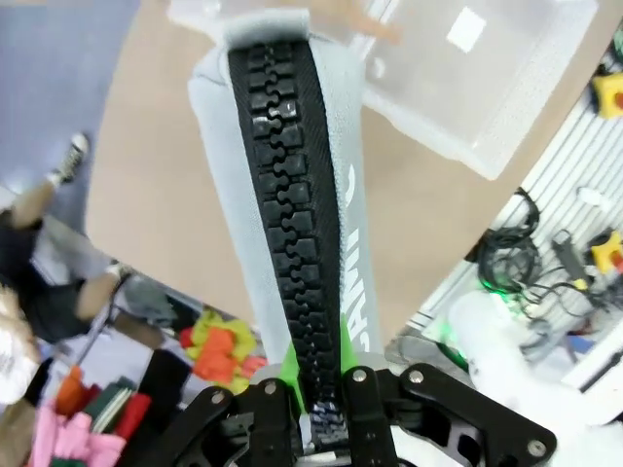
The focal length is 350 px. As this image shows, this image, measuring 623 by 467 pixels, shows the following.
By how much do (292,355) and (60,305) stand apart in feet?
4.890

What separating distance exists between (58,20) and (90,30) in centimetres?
21.8

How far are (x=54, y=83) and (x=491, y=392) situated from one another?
1.937m

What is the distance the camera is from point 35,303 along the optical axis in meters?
1.164

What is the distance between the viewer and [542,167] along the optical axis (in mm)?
572

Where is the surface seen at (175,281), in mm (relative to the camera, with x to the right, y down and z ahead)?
(-243, 75, 590)

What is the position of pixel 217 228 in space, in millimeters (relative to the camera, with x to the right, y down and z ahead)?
(-147, -17, 529)

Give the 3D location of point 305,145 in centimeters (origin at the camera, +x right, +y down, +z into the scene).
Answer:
(-0.2, -2.4, 9.0)

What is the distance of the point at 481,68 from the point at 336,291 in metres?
0.420

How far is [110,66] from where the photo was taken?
1175 mm

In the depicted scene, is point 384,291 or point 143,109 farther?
point 384,291

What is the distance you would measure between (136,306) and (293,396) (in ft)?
5.753

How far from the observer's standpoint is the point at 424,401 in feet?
0.309

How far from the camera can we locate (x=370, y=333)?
18.2 cm

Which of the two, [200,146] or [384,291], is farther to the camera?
[384,291]

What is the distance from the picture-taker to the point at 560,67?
0.307 m

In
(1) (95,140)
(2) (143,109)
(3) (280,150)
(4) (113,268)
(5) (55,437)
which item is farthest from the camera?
(4) (113,268)

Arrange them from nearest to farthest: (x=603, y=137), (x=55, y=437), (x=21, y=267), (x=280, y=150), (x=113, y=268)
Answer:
(x=280, y=150), (x=603, y=137), (x=55, y=437), (x=21, y=267), (x=113, y=268)

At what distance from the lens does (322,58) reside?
9.9cm

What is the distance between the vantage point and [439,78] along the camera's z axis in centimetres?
39.6

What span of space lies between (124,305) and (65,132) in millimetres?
921

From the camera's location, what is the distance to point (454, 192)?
47.7 centimetres

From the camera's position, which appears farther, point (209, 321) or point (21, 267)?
point (209, 321)
